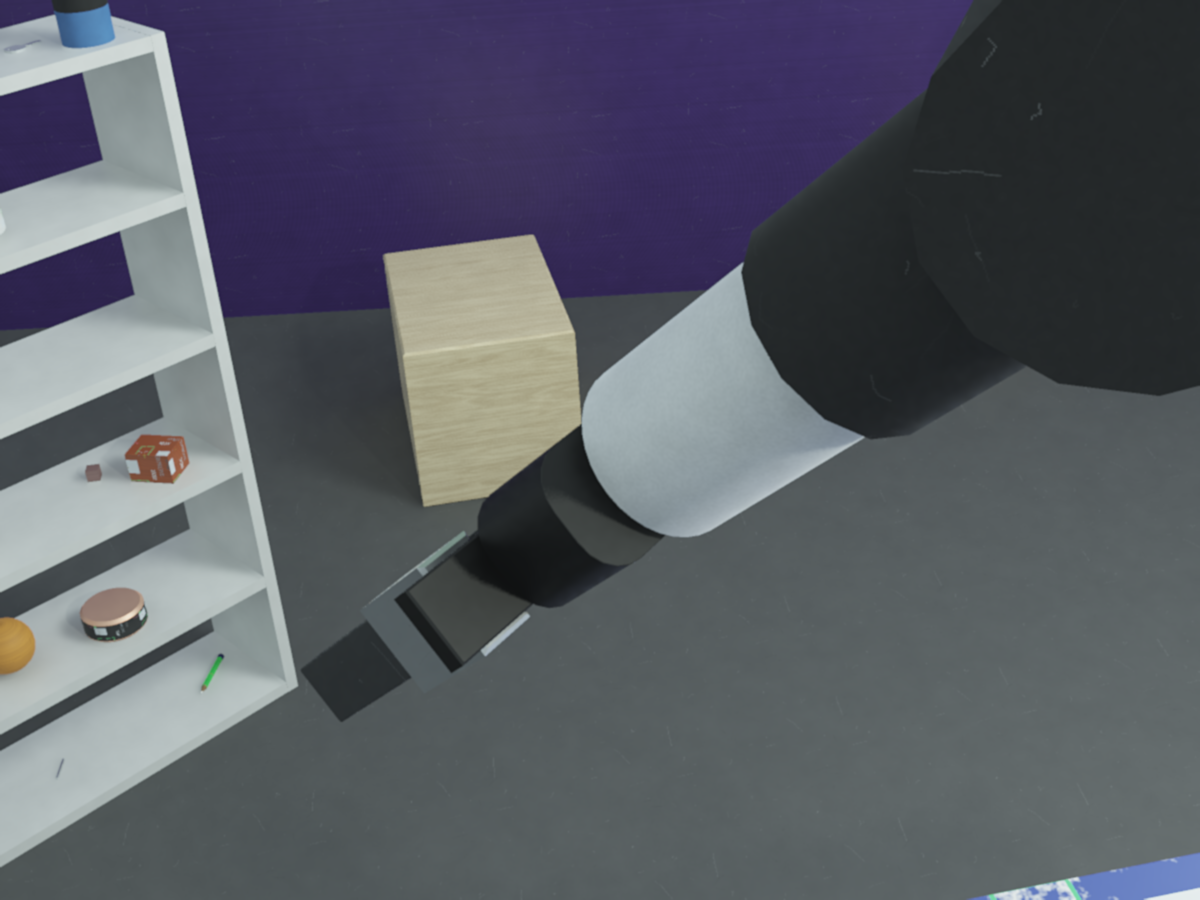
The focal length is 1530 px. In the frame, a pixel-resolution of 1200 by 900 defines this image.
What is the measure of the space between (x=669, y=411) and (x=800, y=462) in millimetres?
27

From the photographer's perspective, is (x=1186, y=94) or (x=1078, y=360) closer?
(x=1186, y=94)

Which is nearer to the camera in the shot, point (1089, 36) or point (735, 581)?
point (1089, 36)

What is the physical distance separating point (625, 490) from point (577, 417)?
7.713 ft

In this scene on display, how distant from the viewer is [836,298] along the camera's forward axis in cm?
25.4

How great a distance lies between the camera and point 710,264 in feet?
10.994

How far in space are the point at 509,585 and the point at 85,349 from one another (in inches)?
69.16

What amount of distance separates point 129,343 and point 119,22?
398mm

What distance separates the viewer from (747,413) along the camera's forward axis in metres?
0.281

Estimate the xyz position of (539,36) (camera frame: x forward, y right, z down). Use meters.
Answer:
(3.087, -0.122, -0.833)

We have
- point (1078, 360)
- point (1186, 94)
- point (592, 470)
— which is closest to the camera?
point (1186, 94)

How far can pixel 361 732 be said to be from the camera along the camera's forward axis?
219.5cm

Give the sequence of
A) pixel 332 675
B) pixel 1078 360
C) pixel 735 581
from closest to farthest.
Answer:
pixel 1078 360
pixel 332 675
pixel 735 581

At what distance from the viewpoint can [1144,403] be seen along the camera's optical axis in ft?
9.377

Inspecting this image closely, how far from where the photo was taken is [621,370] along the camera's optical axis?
12.24 inches

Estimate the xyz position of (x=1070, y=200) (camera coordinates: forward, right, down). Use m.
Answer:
(0.209, 0.064, -0.034)

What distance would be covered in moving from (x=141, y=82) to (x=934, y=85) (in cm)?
177.6

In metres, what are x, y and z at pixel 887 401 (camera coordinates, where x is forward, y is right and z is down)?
(0.263, 0.049, -0.008)

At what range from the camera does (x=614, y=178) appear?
10.648 feet

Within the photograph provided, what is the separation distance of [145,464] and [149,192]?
1.205ft

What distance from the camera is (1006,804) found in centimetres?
200.3

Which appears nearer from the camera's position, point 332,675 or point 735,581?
point 332,675

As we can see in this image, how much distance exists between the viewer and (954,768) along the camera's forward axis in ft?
6.774
